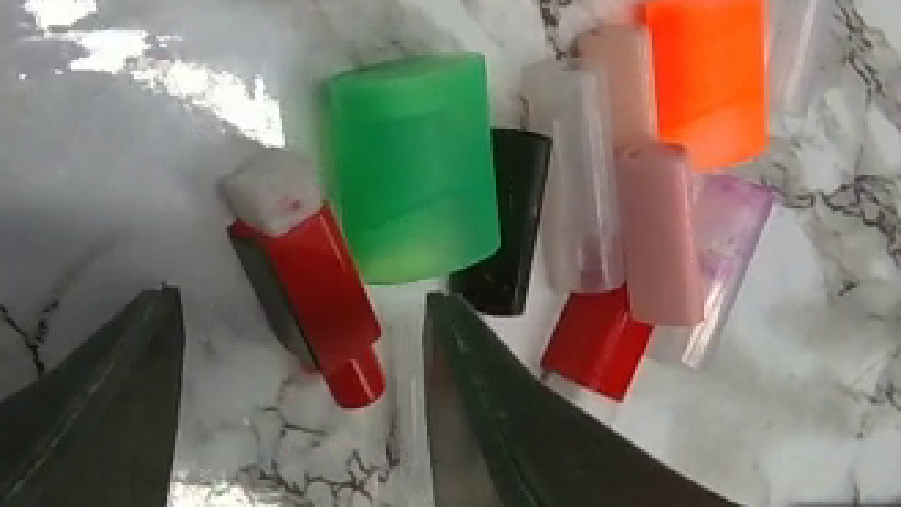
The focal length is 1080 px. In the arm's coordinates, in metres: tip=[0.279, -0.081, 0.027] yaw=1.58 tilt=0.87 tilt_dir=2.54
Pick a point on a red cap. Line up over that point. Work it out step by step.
Red cap: at (595, 349)
Going straight down, the gripper lands at: (287, 312)
Error right in the picture ≈ 0.063 m
Error up in the picture ≈ -0.019 m
Picture right, in the arm's axes = (cos(yaw), sin(yaw)) = (cos(1.58), sin(1.58)) = (-0.009, 1.000)
Picture up, in the arm's axes = (-sin(yaw), cos(yaw)) = (-1.000, -0.009)
Move = error right * picture right + error up * picture up = 0.063 * (-0.009, 1.000) + (-0.019) * (-1.000, -0.009) = (0.018, 0.063) m
Target = tip + move = (0.279, -0.081) + (0.018, 0.063) = (0.297, -0.018) m
Length of the move = sqrt(0.018^2 + 0.063^2) = 0.066 m
Lined up already (within 0.02 m)? 0.066 >= 0.02, so no
